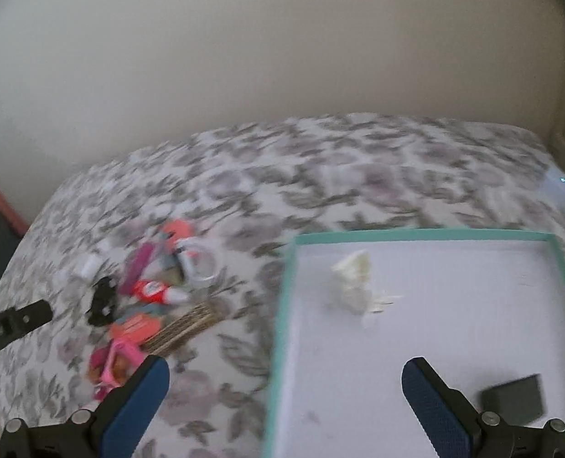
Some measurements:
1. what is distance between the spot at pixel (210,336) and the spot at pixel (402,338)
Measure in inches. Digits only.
6.9
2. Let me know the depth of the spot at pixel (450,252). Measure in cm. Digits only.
24.1
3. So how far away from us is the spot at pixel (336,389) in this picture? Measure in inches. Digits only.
7.4
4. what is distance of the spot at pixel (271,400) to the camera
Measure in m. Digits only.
0.169
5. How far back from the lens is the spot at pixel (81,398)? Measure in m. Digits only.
0.222
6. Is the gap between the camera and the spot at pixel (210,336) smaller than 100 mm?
No.
